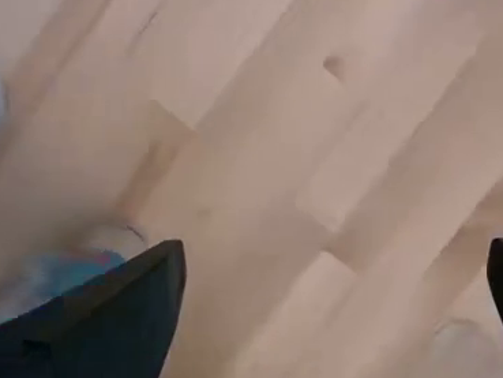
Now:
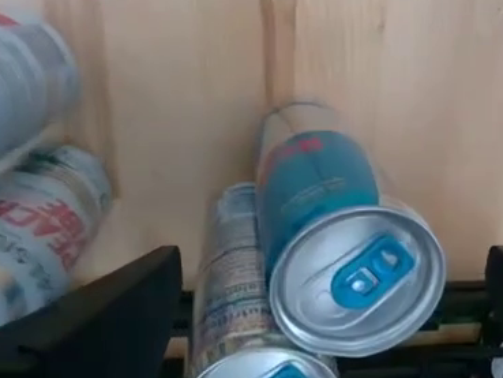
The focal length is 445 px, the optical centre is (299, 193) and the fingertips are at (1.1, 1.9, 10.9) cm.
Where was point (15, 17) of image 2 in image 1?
out of view
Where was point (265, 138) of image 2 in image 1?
[90, 237]
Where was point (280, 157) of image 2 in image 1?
[85, 258]
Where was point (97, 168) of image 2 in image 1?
out of view
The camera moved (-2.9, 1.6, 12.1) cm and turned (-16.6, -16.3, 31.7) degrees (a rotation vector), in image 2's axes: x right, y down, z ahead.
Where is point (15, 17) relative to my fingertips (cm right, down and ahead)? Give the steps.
Match in image 1: out of view, so can't triangulate
Depth by eye ≈ 18.9 cm
Right of the camera ≈ -12.2 cm
Down from the camera ≈ -7.6 cm
Offset = (right, down, depth) − fingertips = (-12.2, -7.6, 18.9) − (1.1, 1.9, 10.9) = (-13.3, -9.5, 8.0) cm
Between the fingers? no
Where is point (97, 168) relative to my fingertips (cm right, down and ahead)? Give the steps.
Match in image 1: out of view, so can't triangulate
Depth by eye ≈ 23.8 cm
Right of the camera = (x − centre x) × depth ÷ focal length = (97 − 299) × 23.8 ÷ 445 = -10.8 cm
Down from the camera = (y − centre y) × depth ÷ focal length = (168 − 193) × 23.8 ÷ 445 = -1.3 cm
Offset = (right, down, depth) − fingertips = (-10.8, -1.3, 23.8) − (1.1, 1.9, 10.9) = (-11.9, -3.2, 12.9) cm
Between the fingers? no
